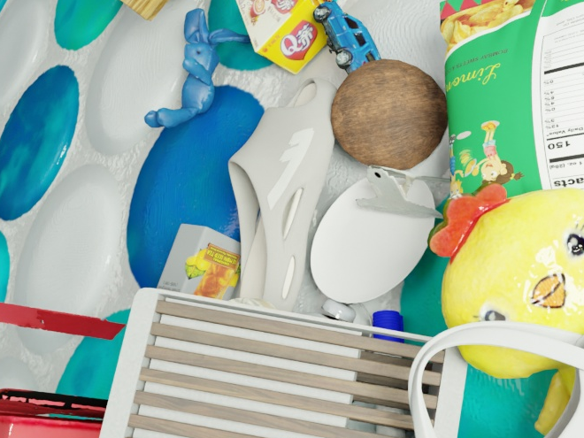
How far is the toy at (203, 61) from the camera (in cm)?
97.9
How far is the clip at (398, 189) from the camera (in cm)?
70.9
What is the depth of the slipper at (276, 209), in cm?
79.3
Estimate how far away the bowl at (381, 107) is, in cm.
74.0
